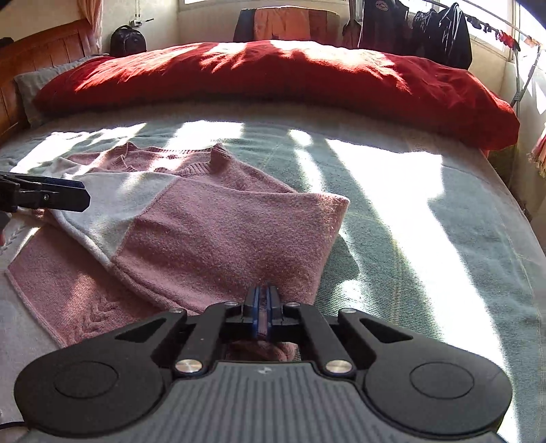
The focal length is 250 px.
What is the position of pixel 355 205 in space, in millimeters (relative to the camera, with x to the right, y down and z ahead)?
(98, -31, 259)

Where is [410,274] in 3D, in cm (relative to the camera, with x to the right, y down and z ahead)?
(12.6, 3.4, 19.3)

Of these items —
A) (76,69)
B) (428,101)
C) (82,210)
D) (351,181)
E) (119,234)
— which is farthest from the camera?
(76,69)

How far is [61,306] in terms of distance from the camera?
15.4cm

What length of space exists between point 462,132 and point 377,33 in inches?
34.28

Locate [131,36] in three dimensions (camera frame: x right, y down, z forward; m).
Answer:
(-1.001, -1.490, 1.279)

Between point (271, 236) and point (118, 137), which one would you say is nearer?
point (271, 236)

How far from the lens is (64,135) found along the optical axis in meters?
0.526

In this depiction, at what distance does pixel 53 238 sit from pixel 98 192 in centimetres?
7.8

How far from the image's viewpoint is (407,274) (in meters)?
0.192

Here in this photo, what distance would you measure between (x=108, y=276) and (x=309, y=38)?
1.698 metres

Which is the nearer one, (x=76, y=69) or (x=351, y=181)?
(x=351, y=181)

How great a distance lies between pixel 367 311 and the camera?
0.170m

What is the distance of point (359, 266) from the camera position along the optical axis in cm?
20.0

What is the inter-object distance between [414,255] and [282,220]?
129 mm

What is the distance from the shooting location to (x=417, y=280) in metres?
0.187

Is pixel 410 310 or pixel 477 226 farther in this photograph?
pixel 477 226

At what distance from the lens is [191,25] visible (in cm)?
181.6

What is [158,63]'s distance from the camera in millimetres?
583

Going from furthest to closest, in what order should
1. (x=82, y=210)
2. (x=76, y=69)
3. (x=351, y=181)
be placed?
(x=76, y=69), (x=351, y=181), (x=82, y=210)

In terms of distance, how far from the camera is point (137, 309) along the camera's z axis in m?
0.157

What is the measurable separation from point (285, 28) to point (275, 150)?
4.842 feet

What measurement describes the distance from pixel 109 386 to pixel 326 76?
22.80 inches
